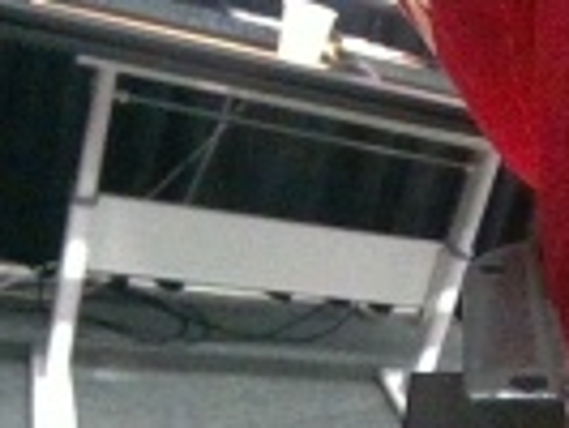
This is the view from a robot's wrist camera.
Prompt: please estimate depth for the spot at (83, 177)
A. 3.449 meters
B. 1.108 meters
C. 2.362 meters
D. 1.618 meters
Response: D.

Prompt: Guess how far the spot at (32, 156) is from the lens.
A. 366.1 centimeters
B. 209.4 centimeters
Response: B.

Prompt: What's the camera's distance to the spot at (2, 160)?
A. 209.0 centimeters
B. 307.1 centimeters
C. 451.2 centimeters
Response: A.

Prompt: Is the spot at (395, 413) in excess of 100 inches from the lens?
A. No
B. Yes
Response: A.

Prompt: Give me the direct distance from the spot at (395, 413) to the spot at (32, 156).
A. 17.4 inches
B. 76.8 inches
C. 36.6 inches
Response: C.

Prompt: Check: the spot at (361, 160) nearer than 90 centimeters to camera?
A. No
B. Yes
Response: A.

